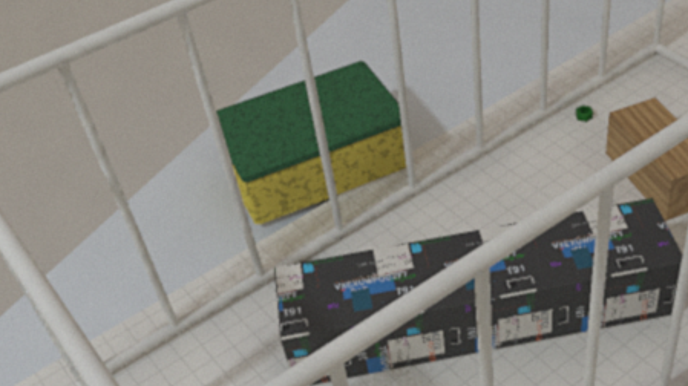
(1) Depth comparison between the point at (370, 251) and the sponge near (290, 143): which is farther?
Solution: the sponge near (290, 143)
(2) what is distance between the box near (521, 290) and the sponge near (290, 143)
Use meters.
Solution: 0.161 m
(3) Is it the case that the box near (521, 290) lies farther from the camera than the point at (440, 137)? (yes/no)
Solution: no
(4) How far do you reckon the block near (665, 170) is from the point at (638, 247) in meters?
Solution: 0.066 m
